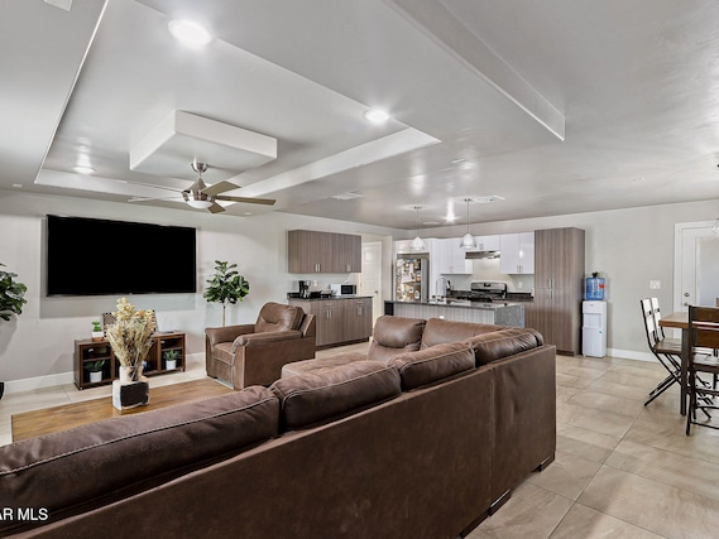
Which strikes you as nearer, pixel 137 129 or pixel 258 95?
pixel 258 95

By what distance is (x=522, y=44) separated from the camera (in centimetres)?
182

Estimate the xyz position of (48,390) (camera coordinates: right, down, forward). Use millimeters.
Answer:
(-3578, 1398, 4491)

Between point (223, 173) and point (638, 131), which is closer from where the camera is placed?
point (638, 131)

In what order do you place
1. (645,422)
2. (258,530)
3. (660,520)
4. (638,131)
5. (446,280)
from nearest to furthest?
(258,530), (660,520), (638,131), (645,422), (446,280)

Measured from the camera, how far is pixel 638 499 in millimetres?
2275

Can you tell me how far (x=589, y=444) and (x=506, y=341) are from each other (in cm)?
140

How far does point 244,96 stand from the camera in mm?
2431

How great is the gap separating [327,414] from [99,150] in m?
3.42

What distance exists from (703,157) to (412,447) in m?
3.78

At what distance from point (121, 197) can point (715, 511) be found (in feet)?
20.0

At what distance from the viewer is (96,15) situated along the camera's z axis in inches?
56.8

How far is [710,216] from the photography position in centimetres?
529

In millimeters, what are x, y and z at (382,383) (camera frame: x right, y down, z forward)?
(95, 474, 1608)

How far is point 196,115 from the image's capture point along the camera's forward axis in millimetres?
2721

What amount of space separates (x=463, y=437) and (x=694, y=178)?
4261 millimetres

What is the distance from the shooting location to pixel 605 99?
7.64 ft

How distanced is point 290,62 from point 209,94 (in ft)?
3.09

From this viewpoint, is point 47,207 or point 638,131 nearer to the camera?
point 638,131

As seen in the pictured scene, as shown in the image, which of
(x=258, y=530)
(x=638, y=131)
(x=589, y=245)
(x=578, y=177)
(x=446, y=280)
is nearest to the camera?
(x=258, y=530)

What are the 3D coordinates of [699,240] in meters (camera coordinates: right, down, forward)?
(4.76, -0.41, 5.35)

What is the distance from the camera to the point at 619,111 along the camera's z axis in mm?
2494

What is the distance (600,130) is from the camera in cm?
283
